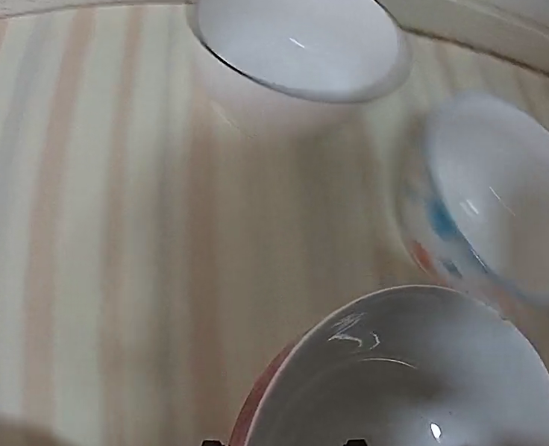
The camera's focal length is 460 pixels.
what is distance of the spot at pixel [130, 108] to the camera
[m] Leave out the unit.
0.258

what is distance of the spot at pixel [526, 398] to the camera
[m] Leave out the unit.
0.130

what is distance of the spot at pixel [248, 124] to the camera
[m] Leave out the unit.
0.265

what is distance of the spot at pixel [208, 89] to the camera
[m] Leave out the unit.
0.259

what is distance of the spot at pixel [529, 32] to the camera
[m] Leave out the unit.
0.337

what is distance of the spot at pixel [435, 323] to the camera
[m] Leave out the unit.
0.139

